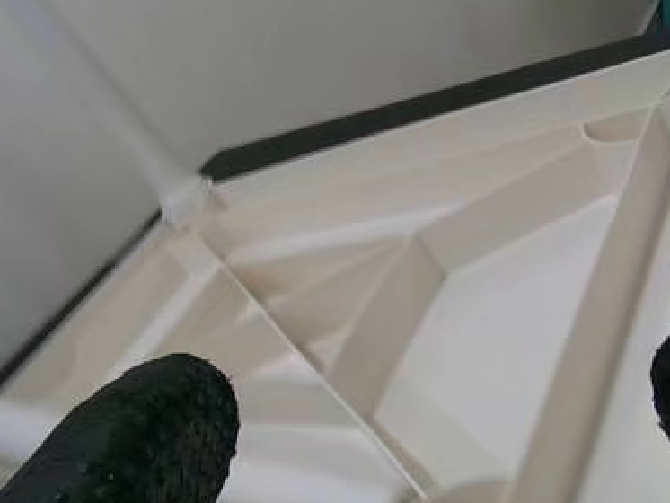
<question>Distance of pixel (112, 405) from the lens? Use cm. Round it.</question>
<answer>8</answer>
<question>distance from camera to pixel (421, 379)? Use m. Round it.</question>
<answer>0.29</answer>
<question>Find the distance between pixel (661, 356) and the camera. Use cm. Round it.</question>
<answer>10</answer>
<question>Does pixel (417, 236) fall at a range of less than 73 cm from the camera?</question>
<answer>yep</answer>
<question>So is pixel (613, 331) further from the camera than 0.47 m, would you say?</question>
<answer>nope</answer>
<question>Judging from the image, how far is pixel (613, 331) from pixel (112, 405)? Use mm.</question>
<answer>190</answer>
